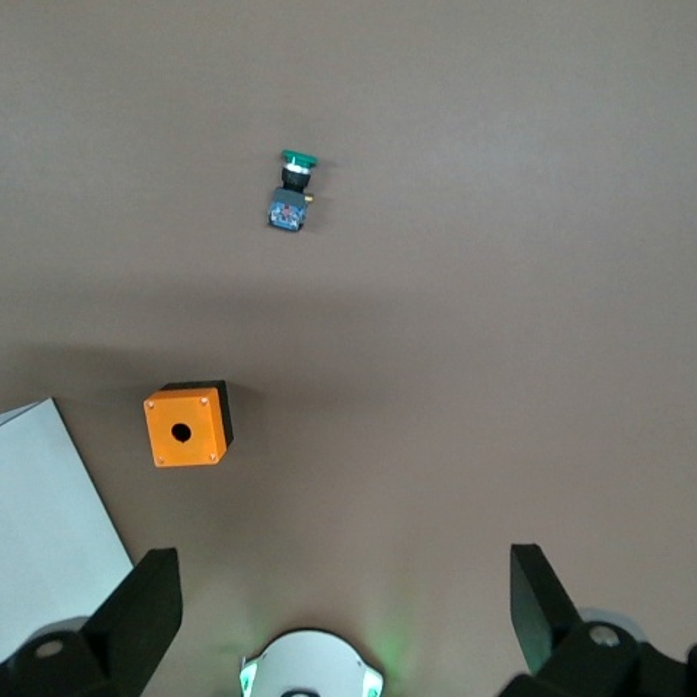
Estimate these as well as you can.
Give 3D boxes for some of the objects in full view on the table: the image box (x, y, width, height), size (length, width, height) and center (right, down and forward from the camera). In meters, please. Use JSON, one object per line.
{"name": "orange box", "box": [144, 380, 88, 88], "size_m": [0.085, 0.082, 0.063], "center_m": [-0.174, 0.079, 0.649]}

